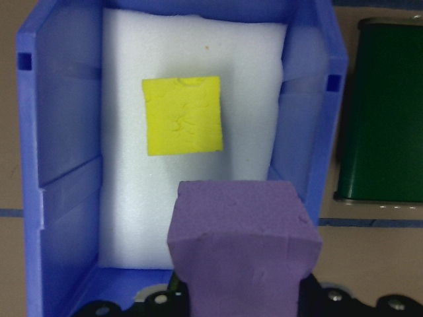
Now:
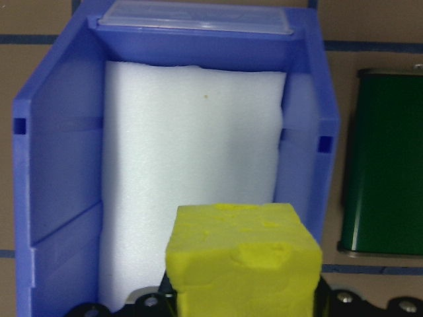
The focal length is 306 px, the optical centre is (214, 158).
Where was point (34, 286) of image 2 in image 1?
[42, 228]
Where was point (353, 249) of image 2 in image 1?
[349, 197]
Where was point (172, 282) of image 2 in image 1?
on the gripper
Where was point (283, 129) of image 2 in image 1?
[284, 83]
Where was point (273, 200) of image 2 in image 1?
[272, 154]
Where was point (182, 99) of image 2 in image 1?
[183, 50]
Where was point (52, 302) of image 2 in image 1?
[58, 248]
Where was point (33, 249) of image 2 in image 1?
[41, 190]
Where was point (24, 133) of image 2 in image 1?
[29, 68]
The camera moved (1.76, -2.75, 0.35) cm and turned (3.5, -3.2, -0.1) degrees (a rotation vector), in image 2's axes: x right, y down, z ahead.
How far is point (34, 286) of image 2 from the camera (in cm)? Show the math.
In image 1: (42, 228)
Lens distortion: small
Without the rotation = (42, 228) rotated by (-3.5, 3.2, 0.1) degrees = (61, 245)
Shift in y = 245 - 286 = -41 px
Pixels from centre = 245 - 158 = 87 px
Depth = (focal length × move down - pixels from centre × move ahead) / shift = (306 × (-2.75) - 87 × 0.35) / (-41) = (-841.5 - 30.45) / (-41) = -871.95 / (-41) = 21.3 cm
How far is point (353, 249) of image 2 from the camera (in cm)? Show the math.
In image 1: (349, 197)
Lens distortion: small
Without the rotation = (349, 197) rotated by (-3.5, 3.2, 0.1) degrees = (371, 218)
Shift in y = 218 - 249 = -31 px
Pixels from centre = 218 - 158 = 60 px
Depth = (focal length × move down - pixels from centre × move ahead) / shift = (306 × (-2.75) - 60 × 0.35) / (-31) = (-841.5 - 21) / (-31) = -862.5 / (-31) = 27.8 cm
